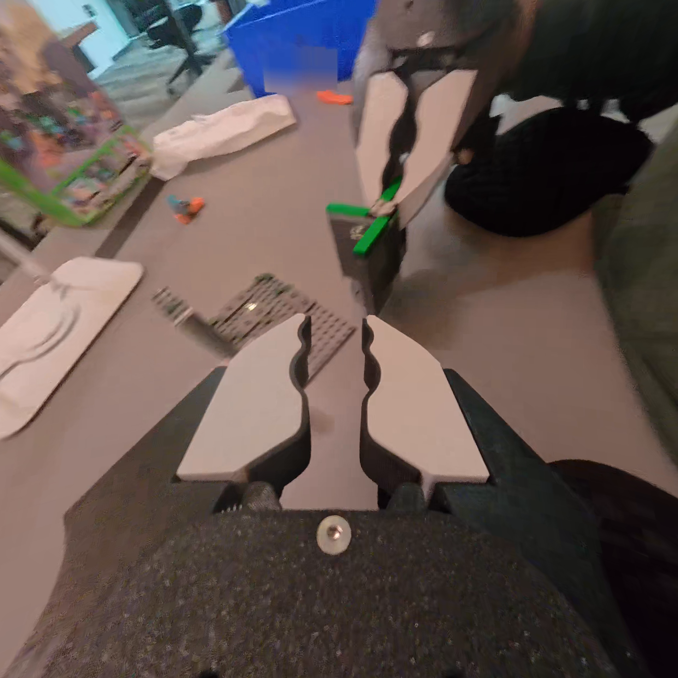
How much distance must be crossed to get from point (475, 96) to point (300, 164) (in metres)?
0.303

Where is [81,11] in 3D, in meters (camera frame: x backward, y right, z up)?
(-3.846, -3.478, 4.433)

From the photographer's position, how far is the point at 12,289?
0.413 meters

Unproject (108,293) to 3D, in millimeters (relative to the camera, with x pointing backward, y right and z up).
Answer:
(-351, -285, 56)

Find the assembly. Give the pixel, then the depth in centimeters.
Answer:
[367,235], 17.2 centimeters

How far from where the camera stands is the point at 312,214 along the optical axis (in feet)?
1.134

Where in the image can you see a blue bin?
[304, 40]

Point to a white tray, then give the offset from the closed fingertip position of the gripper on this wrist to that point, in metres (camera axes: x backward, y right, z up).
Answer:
(55, 322), offset (-0.188, -0.330, 0.010)

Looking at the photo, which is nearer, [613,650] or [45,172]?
[613,650]

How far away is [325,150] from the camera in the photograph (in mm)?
412

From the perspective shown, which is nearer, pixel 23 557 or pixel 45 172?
pixel 23 557

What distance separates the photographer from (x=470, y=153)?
0.609 ft

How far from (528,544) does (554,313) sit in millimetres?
220

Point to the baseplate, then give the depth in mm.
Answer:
(271, 308), 284 mm

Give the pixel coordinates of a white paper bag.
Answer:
(224,132)

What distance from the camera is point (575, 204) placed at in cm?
24.8

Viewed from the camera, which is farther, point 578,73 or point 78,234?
point 78,234

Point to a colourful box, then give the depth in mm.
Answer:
(73, 176), 426 mm

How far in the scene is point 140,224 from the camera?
1.396 feet

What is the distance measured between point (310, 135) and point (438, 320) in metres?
0.388

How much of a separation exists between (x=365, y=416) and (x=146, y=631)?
0.179 ft

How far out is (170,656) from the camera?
1.45 inches

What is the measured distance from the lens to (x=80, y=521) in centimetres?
21.5
